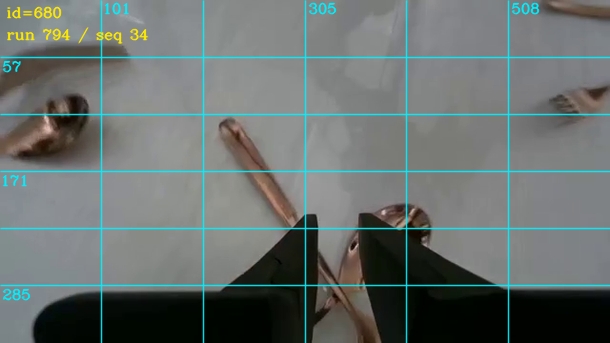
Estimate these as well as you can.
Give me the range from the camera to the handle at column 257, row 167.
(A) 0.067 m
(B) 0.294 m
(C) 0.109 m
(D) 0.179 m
D
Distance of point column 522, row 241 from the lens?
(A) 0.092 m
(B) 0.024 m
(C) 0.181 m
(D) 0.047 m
C
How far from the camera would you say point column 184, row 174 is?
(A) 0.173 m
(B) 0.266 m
A
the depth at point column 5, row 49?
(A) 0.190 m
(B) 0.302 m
A
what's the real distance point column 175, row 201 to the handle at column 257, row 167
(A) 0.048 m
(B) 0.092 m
A
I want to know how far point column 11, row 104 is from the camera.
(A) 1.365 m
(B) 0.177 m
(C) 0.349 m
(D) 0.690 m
B
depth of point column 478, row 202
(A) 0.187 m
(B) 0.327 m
A
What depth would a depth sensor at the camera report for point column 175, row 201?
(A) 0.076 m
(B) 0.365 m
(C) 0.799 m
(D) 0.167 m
D
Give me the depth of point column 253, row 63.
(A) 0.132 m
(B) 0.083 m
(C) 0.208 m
C
